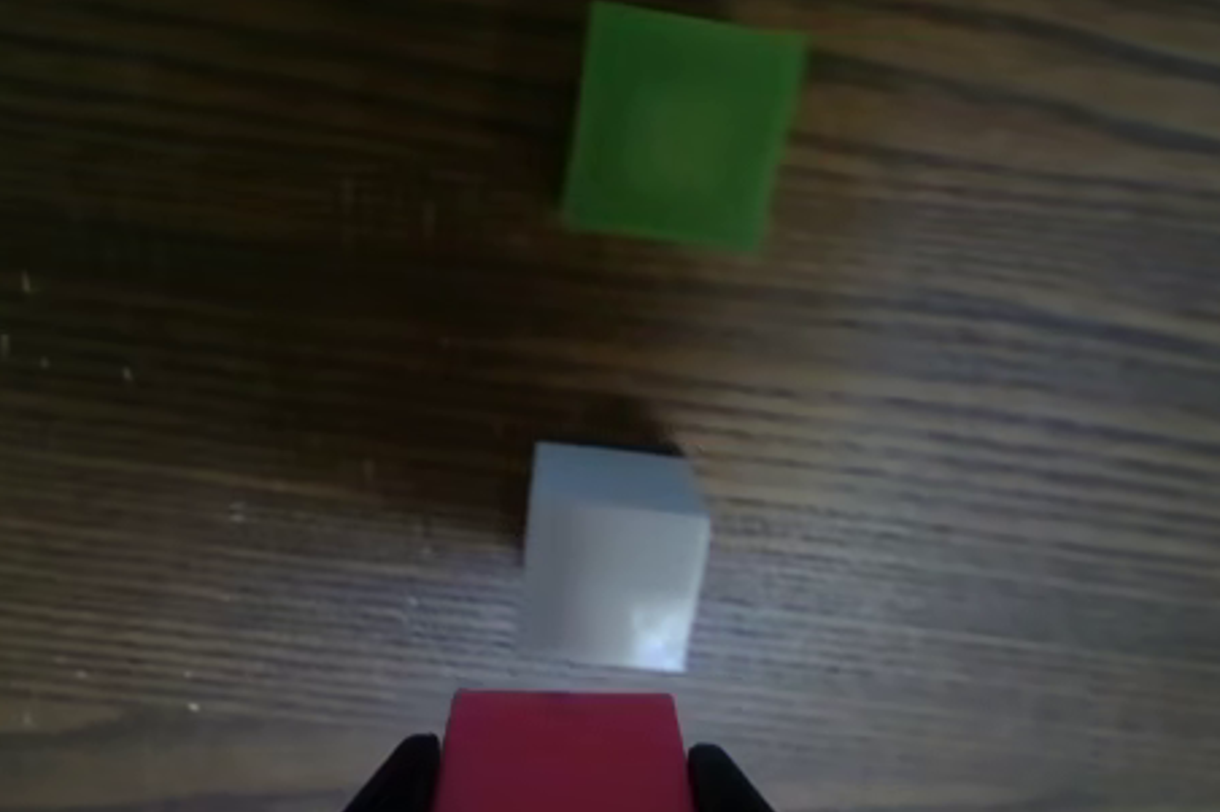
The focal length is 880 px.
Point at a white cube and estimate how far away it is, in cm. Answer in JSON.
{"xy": [616, 554], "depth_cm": 12.4}
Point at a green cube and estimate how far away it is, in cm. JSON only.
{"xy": [681, 122], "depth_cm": 10.5}
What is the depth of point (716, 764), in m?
0.090
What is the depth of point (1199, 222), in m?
0.135
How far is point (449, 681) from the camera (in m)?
0.163
